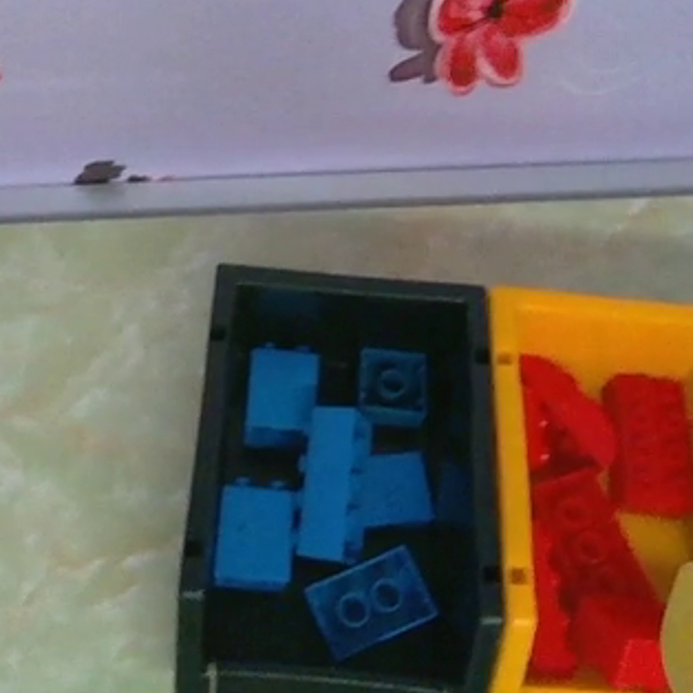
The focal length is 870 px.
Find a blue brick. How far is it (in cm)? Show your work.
Location: (378, 599)
Opposite edges: (318, 626), (422, 579)
Apparent size = sqrt((422 - 318)^2 + (626 - 579)^2) = 114 px
Physical size: about 5.0 cm
Depth = focal length * physical size / apparent size = 870 * 5.0 / 114 = 38.2 cm
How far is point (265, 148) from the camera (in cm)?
50.3
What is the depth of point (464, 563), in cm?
34.1
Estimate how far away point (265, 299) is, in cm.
38.8
